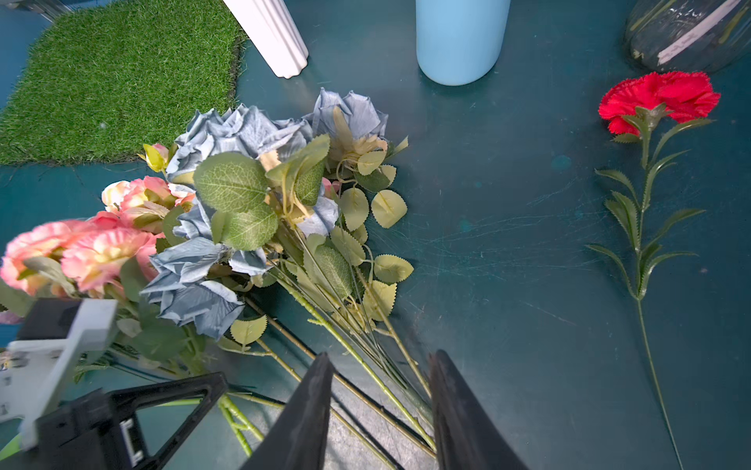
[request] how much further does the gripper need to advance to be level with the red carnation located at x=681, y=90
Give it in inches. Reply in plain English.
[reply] For the fingertips to be even with the red carnation located at x=681, y=90, the arm must advance 7.2 in.
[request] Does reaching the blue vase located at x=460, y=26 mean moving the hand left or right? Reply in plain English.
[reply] The blue vase located at x=460, y=26 is positioned to the gripper's right.
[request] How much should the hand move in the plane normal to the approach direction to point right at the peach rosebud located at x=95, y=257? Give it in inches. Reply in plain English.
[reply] To center the peach rosebud located at x=95, y=257 on the tool axis, the gripper moves 9.4 in to the left and 1.4 in down.
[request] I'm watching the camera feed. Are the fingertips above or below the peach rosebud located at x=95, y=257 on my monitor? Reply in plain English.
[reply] In the image, the fingertips are below the peach rosebud located at x=95, y=257.
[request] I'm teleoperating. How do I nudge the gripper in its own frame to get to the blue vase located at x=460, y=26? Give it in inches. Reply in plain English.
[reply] Using the gripper's own axes, the move from the fingertips to the blue vase located at x=460, y=26 is 3.2 in to the right, 5.2 in up and 9.7 in forward.
